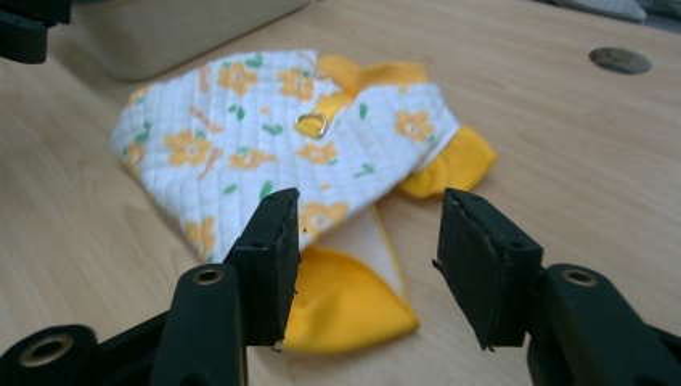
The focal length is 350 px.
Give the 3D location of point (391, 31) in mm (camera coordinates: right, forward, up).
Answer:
(56, 374, 175)

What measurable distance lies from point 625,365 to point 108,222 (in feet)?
0.85

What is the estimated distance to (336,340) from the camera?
6.26 inches

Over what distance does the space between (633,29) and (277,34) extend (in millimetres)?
368

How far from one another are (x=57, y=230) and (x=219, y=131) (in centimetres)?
12.0

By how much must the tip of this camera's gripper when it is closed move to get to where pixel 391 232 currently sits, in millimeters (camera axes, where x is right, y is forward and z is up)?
(22, 96, -15)

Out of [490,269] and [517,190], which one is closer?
[490,269]

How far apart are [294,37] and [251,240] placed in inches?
13.68

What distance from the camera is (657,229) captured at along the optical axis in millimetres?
200

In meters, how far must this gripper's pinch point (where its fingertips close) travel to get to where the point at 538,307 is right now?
0.06

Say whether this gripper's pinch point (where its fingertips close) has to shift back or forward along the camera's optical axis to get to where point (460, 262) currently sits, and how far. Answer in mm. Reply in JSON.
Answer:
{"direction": "back", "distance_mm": 23}

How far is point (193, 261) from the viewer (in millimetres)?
202

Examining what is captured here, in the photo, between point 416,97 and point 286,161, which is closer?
point 286,161

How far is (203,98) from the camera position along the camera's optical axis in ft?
0.80

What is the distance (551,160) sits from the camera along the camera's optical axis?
239 millimetres

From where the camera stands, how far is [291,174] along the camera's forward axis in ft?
0.66

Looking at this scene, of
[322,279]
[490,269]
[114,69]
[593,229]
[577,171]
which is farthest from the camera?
[114,69]

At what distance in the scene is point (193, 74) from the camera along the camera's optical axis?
25.1cm

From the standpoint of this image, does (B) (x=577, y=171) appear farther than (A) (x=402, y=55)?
No

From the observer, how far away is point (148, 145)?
0.23 meters

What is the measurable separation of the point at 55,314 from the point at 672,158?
391mm

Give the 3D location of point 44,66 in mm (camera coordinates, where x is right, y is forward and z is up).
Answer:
(-307, 361, 133)

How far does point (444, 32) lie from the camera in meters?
0.36

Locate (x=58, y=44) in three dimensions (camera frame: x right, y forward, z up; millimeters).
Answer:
(-319, 393, 170)

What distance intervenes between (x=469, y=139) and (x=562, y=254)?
0.283 ft

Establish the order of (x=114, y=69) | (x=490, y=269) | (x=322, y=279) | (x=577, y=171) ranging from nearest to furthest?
1. (x=490, y=269)
2. (x=322, y=279)
3. (x=577, y=171)
4. (x=114, y=69)

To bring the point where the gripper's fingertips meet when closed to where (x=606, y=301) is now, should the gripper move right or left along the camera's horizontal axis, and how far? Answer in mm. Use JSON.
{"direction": "right", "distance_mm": 38}
